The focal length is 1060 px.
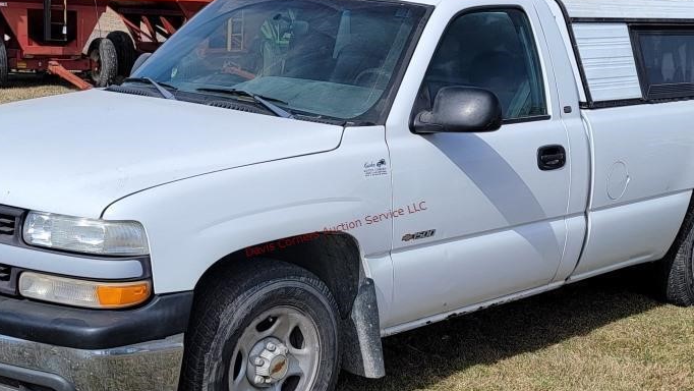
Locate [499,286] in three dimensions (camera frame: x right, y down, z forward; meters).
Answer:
(0.71, 0.43, 4.95)

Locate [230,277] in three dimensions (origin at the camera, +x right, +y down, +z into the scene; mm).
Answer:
(-427, 300, 3863)

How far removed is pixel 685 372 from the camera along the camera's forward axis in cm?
531

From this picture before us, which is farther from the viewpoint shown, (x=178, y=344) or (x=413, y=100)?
(x=413, y=100)

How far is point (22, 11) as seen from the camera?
16265 mm

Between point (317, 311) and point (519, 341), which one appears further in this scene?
point (519, 341)

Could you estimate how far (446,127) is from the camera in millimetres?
4297

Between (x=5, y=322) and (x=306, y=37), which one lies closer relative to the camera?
(x=5, y=322)

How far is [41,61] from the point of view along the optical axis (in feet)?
54.2

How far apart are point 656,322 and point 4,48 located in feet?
40.5

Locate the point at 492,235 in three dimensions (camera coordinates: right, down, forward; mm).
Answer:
(657, 182, 4789)

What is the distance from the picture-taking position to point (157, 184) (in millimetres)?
3561

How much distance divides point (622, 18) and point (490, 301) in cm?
180

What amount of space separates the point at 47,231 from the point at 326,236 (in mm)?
1207

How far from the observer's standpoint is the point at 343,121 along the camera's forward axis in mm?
4270

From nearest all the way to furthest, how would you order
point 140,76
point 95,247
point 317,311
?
point 95,247, point 317,311, point 140,76

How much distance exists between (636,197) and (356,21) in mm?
1892

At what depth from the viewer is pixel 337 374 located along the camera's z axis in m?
4.30

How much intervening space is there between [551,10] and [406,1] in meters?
0.91

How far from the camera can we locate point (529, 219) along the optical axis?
4.95 metres

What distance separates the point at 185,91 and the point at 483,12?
1.42m

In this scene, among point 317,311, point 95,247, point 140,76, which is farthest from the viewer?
point 140,76

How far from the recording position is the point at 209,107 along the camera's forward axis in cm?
448
